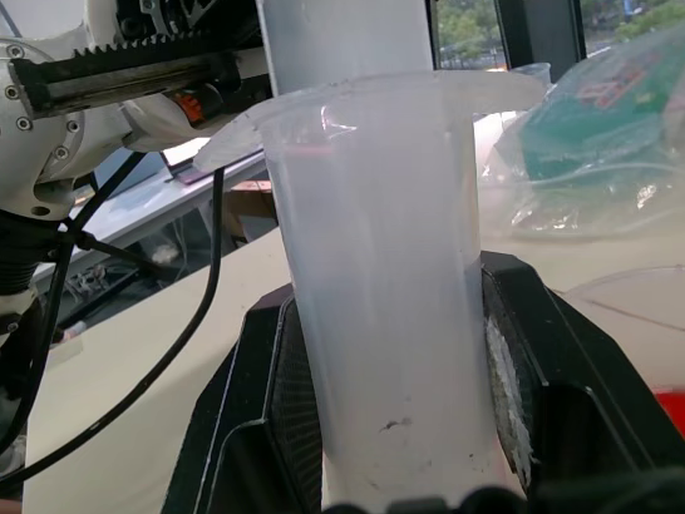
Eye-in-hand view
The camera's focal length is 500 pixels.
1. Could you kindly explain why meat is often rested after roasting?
Resting lets the juices settle back through the meat, so less is lost when it is sliced.
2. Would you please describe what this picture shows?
A black gripper holds a large translucent plastic tube with a wide flange, with robotic equipment on the left and a clear plastic bag on the right.
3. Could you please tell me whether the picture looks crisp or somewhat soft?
Somewhat soft and slightly blurry.
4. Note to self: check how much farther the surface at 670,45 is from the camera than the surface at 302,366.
The additional distance from the camera to the surface at 670,45, beyond the surface at 302,366, is 0.286 metres.
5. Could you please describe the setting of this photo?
It is an indoor workspace with pale tabletops and windows in the background.
